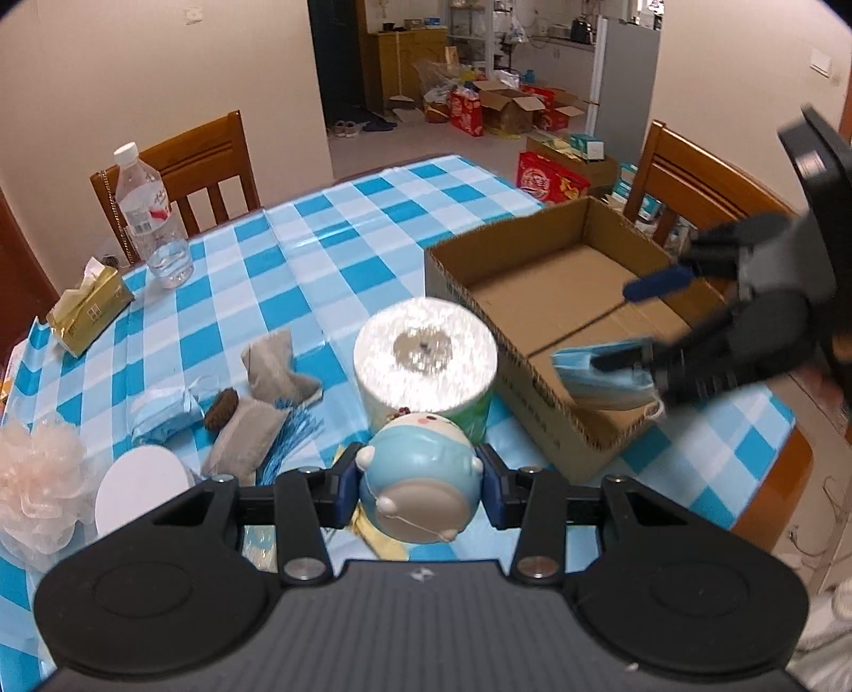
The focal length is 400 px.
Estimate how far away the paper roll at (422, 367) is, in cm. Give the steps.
True span ~ 9.4 cm
Opposite edges: (354, 360), (495, 375)
Span in the image = sqrt((495 - 354)**2 + (375 - 360)**2) = 142 px
Depth = focal length * true span / span in the image = 400 * 9.4 / 142 = 26.5 cm
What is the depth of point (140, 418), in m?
0.310
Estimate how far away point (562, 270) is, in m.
0.453
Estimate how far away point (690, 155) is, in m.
0.559
